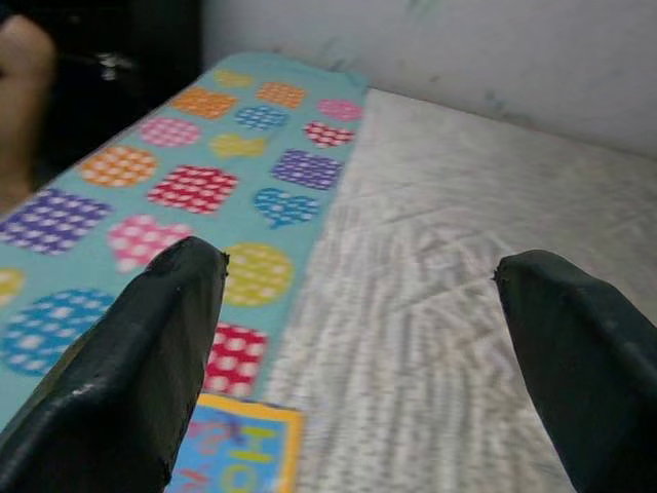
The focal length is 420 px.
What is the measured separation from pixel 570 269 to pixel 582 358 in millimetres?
20

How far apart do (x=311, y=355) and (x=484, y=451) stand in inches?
9.11

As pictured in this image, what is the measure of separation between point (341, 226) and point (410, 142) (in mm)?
432

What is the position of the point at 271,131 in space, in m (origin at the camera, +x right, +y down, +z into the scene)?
(-0.130, -0.256, 0.982)

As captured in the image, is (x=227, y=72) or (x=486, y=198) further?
(x=227, y=72)

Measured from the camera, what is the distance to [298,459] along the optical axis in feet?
1.46

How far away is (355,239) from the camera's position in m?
0.74

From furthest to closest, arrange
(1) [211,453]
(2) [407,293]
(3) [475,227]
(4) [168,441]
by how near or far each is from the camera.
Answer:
(3) [475,227]
(2) [407,293]
(1) [211,453]
(4) [168,441]

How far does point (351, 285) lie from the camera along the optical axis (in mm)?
656

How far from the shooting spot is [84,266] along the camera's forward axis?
598mm

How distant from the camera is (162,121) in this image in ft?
3.04

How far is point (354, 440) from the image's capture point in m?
0.47

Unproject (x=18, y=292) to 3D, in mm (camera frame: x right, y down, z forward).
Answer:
(-400, 65, 547)

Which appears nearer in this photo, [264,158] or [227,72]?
[264,158]

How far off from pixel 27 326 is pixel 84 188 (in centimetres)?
29.1

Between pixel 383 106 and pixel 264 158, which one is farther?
pixel 383 106

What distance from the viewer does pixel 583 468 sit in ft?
0.23

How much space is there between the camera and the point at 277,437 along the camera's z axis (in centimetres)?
45.9

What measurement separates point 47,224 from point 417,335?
0.58m

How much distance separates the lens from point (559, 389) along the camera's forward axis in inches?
3.05

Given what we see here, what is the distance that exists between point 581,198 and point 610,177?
0.21m

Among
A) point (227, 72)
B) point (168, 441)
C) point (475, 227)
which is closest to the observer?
point (168, 441)

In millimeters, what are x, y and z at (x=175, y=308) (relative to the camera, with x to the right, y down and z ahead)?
(-25, 11, 68)
